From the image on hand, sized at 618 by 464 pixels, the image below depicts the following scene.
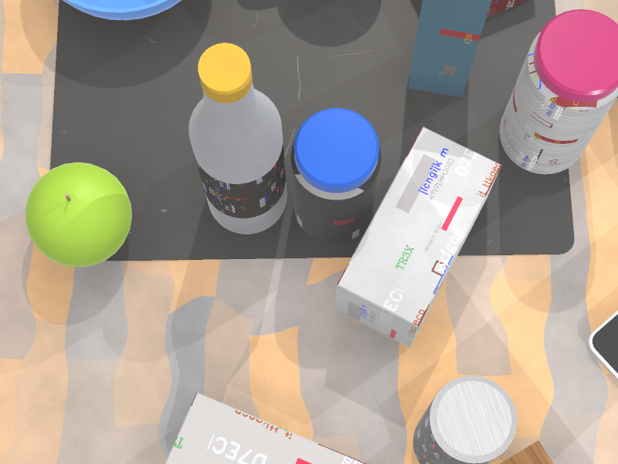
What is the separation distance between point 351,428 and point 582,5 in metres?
0.384

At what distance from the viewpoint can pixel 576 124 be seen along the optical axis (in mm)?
784

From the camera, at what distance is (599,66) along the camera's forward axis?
74.8cm

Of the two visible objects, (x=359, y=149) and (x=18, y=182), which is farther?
(x=18, y=182)

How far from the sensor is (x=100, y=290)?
0.864 meters

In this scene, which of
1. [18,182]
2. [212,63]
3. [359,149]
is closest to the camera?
[212,63]

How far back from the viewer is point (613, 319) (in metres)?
0.847

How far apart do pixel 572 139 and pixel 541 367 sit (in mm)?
167

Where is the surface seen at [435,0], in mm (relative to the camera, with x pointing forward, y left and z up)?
(767, -83, 152)

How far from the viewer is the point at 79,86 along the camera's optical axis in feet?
2.985

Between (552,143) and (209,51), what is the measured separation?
0.916ft

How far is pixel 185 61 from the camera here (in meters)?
0.915

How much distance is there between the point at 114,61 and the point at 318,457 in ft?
1.177

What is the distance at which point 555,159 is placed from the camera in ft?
2.789

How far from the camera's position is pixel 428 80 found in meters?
0.887

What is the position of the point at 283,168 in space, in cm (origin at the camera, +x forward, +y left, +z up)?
(80.5, 1.8, 4.3)

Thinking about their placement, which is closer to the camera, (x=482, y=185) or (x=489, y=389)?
(x=489, y=389)
